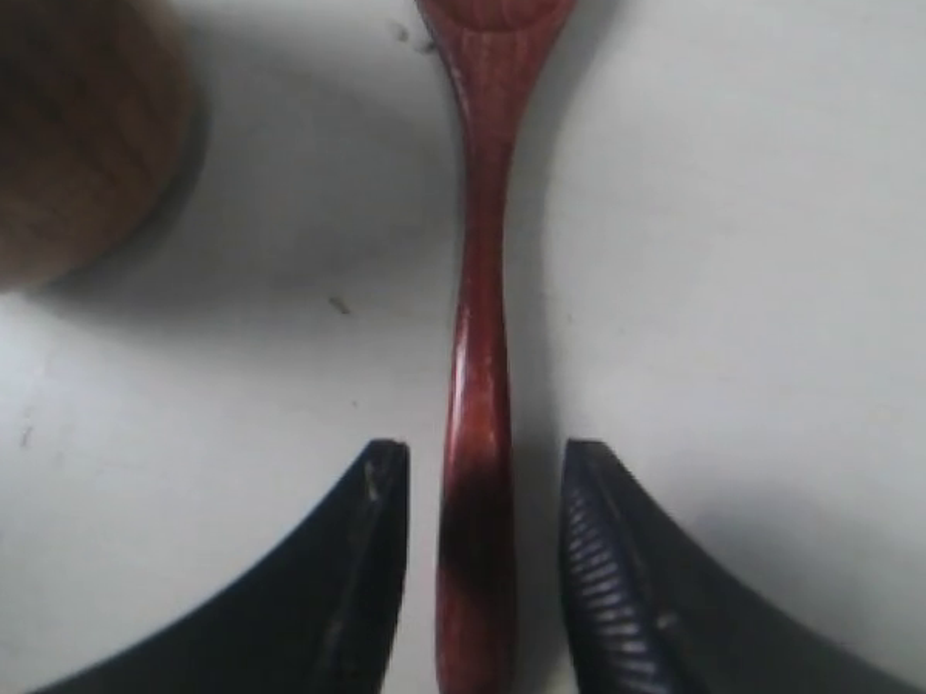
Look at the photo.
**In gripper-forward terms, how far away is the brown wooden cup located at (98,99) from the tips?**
0.014m.

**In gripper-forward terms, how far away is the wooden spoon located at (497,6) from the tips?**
0.064m.

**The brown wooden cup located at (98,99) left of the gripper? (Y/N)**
Y.

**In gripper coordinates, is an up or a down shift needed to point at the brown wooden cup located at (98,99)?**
Up.

